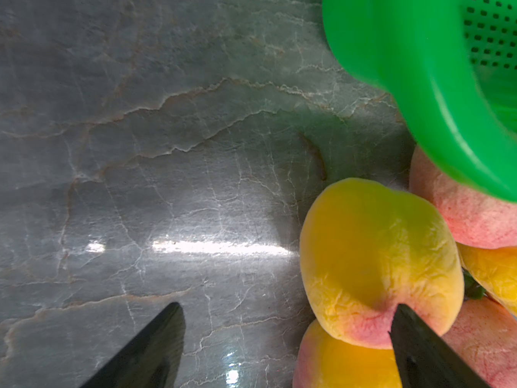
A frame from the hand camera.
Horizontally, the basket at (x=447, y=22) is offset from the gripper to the right.
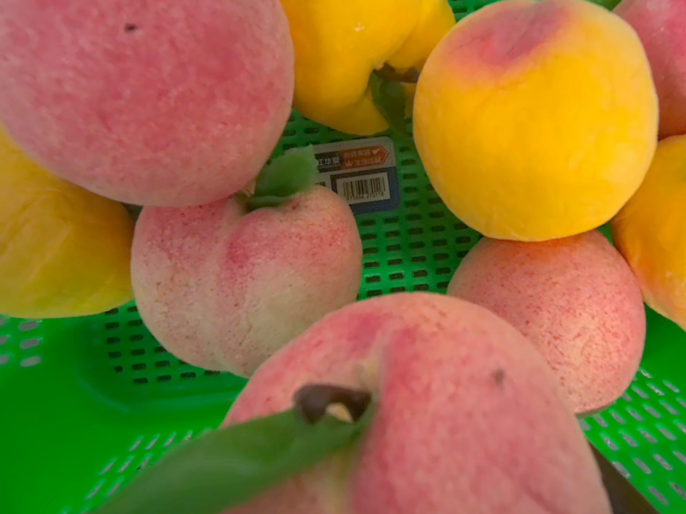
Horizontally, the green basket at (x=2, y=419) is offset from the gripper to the left.
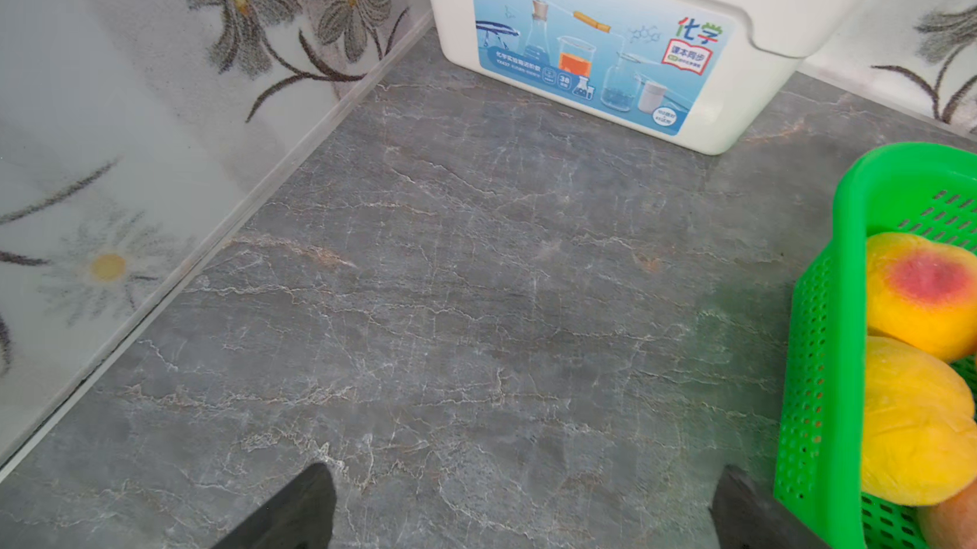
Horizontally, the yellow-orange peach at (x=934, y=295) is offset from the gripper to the right.
